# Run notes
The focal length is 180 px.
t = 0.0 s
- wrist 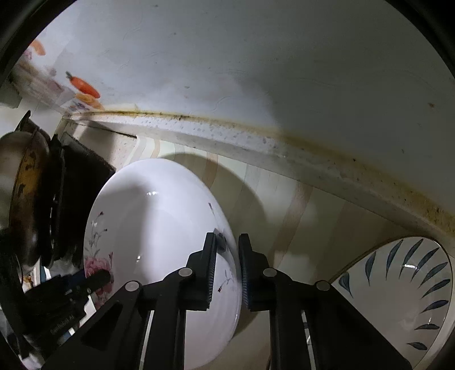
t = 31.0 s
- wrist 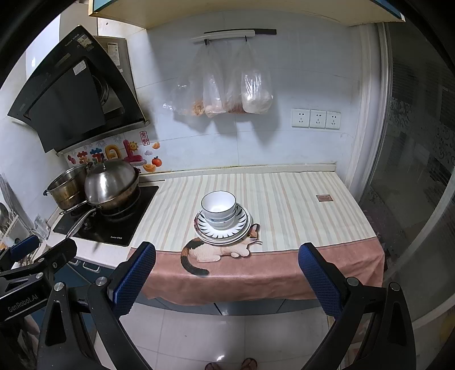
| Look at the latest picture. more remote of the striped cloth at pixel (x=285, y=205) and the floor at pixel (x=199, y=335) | floor |
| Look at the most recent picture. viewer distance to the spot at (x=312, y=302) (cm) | 82.1 |
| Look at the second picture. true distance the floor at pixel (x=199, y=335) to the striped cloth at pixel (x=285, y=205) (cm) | 102.9 |
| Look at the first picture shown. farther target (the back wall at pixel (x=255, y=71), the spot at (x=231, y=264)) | spot at (x=231, y=264) |
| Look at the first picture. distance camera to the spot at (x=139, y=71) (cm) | 9.1 |
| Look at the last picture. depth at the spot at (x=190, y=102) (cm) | 64.7 |
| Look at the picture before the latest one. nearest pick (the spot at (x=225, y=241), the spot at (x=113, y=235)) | spot at (x=225, y=241) |
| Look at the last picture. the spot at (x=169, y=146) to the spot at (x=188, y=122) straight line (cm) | 17.4 |
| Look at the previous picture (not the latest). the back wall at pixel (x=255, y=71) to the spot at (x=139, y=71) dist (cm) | 8.4 |
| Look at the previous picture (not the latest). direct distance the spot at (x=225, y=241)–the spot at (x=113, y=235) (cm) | 16.7 |
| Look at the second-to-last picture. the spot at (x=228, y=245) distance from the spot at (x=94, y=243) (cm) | 18.7 |
